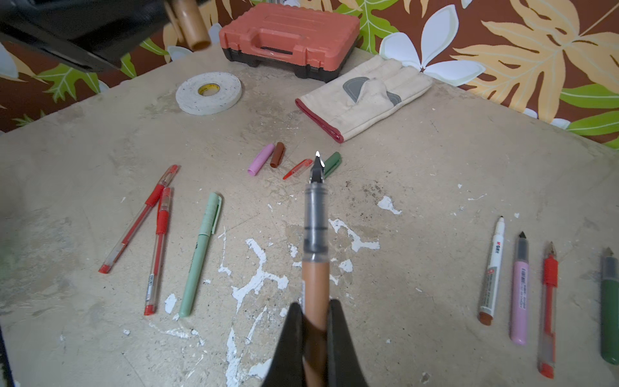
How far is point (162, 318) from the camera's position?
0.219 meters

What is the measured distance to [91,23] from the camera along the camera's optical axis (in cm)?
10.4

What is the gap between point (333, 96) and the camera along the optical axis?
0.403 m

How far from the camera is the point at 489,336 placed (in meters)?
0.208

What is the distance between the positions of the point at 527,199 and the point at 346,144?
0.830 feet

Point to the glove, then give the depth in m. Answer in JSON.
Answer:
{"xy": [364, 100], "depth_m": 0.385}

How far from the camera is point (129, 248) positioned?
0.259 metres

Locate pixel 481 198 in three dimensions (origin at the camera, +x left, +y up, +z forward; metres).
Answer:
(-0.233, -0.007, 0.292)

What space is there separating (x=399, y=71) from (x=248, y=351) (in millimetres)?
499

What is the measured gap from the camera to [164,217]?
27.2 centimetres

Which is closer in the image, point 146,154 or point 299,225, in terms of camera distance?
point 299,225

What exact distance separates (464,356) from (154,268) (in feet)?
1.057

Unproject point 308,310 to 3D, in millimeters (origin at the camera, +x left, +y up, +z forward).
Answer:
(0, -42, 82)

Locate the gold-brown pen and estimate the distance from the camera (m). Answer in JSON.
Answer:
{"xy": [314, 278], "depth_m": 0.085}

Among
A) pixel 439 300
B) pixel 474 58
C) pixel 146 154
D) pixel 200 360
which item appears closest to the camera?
pixel 200 360

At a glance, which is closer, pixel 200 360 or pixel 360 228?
pixel 200 360

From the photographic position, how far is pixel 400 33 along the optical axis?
487 millimetres

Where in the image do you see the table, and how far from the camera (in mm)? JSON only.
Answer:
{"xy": [418, 201], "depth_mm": 290}

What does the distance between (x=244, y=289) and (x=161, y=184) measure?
18.5 cm

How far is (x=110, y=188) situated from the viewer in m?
0.306
